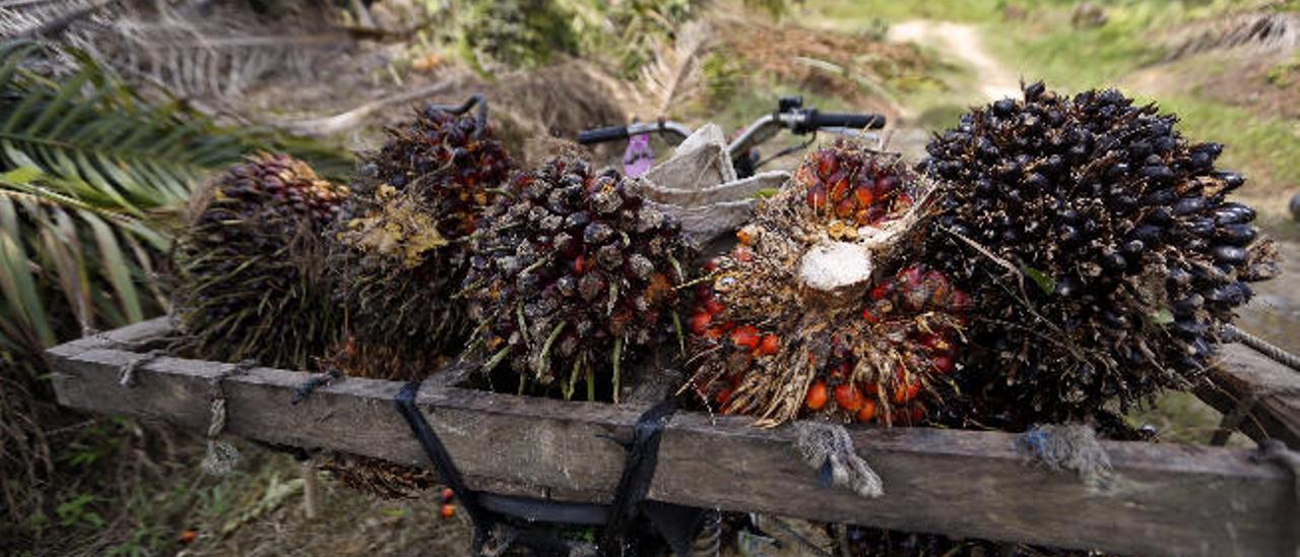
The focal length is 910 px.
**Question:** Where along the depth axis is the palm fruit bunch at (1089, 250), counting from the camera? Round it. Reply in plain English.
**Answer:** The depth is 92 cm.

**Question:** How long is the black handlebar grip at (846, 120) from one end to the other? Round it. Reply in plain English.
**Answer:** 13 cm, roughly.

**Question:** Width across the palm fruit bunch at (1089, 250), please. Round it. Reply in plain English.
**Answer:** I'd estimate 35 cm.

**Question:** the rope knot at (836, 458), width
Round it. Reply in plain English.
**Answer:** Looks like 5 cm.

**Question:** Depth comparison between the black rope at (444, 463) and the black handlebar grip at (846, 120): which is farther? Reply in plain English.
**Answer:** The black handlebar grip, by depth.

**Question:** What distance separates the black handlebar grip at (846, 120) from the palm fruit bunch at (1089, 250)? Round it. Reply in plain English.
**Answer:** I get 72 cm.

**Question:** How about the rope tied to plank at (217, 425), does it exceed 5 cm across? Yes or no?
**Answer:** no

